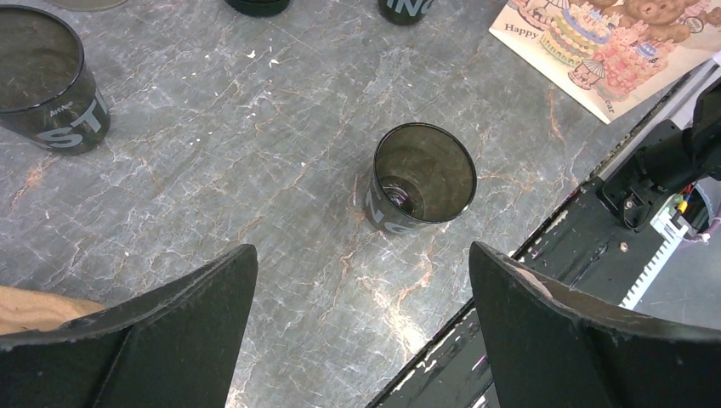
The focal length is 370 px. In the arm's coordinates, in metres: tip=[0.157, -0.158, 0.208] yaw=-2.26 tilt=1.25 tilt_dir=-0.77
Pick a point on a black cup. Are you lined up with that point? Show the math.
Black cup: pixel (53, 108)
Spot straight below the gripper: (315, 302)
Offset right in the image ≈ -0.197 m
Offset up in the image ≈ 0.121 m
Image right, in the arm's axes = (cos(yaw), sin(yaw)) = (cos(-2.26), sin(-2.26)) = (-0.636, -0.772)
Image up, in the arm's axes = (-sin(yaw), cos(yaw)) = (0.772, -0.636)
Move = offset right · image right + offset up · image up = -0.197 · (-0.636, -0.772) + 0.121 · (0.772, -0.636) = (0.219, 0.075) m
Goal = tip + move = (0.157, -0.158) + (0.219, 0.075) = (0.376, -0.083) m
Distance to move = √(0.219² + 0.075²) = 0.231 m
Lined up (within 0.02 m)? 0.231 ≥ 0.02, so no
